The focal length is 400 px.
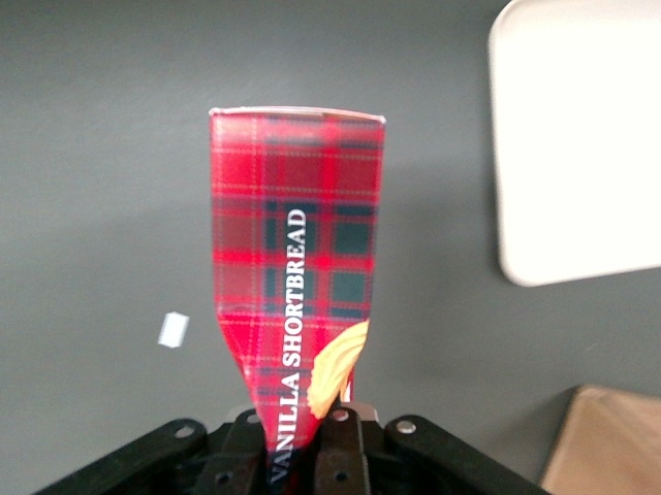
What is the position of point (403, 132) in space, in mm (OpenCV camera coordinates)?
(65, -113, 375)

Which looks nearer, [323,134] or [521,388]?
[323,134]

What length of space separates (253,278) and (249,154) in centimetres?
2.8

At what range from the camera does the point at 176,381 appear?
0.429 metres

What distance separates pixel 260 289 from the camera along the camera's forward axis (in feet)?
0.310

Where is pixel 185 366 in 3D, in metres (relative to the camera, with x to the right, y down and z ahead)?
(-0.158, 0.121, 0.426)

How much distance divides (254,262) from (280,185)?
0.019m

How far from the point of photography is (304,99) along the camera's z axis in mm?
365

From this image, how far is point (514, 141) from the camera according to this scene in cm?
37.8

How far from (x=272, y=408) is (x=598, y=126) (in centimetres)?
41.7

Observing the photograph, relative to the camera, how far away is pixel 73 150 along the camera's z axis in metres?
0.368

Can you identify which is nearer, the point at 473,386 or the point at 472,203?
the point at 472,203

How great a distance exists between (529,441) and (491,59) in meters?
0.420

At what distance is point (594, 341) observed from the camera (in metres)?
0.437

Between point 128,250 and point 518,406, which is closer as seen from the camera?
point 128,250

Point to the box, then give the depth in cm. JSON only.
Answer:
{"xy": [295, 236], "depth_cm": 9.2}

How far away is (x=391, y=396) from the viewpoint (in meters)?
0.444

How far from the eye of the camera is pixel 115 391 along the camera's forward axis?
430mm
